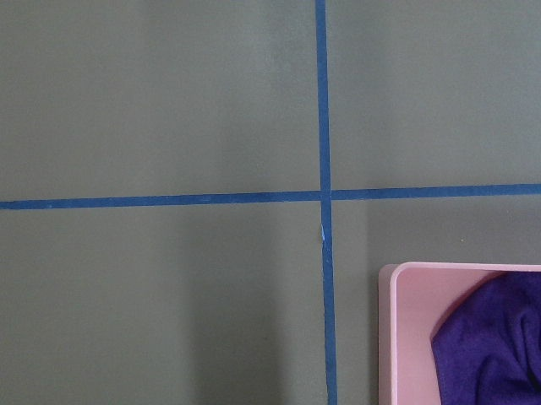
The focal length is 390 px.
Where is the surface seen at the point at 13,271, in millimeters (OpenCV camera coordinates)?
(-273, 75, 413)

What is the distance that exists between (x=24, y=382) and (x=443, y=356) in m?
0.419

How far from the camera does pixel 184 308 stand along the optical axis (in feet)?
1.292

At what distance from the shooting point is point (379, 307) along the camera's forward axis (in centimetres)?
35.3

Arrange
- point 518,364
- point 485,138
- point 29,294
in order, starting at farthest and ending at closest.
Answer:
point 29,294
point 485,138
point 518,364

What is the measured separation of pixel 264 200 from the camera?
1.292ft

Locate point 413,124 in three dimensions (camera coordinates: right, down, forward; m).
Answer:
(0.140, -0.076, 0.385)

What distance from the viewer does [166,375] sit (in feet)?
1.282

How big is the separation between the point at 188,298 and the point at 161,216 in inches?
3.46

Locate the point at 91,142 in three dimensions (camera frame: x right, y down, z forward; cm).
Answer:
(-19.1, -6.3, 41.5)

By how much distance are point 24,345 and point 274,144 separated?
335mm

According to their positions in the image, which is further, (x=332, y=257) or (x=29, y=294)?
(x=29, y=294)

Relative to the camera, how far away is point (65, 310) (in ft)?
1.329

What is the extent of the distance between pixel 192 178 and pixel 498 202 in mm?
301

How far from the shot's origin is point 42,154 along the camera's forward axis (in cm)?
41.9

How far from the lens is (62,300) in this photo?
406 mm

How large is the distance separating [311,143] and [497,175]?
0.593 feet

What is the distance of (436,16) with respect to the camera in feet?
1.280

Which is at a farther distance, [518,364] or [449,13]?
[449,13]

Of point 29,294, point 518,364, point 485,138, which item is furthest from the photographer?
point 29,294

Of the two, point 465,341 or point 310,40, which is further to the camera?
point 310,40

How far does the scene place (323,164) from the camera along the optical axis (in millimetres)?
391

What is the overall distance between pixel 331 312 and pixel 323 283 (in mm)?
29
